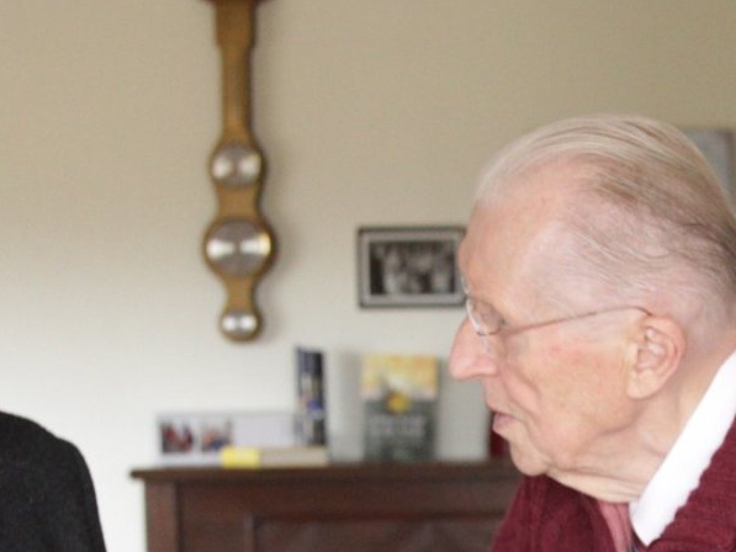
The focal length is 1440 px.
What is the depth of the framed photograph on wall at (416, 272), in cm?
458.2
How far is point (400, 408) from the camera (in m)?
4.418
